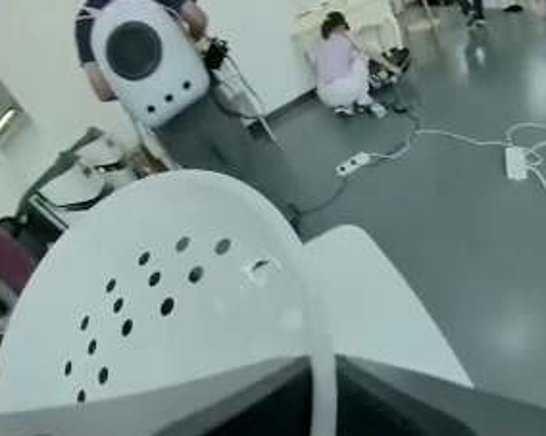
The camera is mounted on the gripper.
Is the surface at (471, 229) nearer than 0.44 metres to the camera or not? Nope.
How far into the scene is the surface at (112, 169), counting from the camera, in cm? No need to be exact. 279 centimetres.
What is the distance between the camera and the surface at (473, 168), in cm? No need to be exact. 126 centimetres.
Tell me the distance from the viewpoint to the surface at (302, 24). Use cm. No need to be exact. 262 centimetres.
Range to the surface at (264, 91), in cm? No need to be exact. 302 centimetres.
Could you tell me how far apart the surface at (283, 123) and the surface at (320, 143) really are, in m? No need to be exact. 0.86 metres.
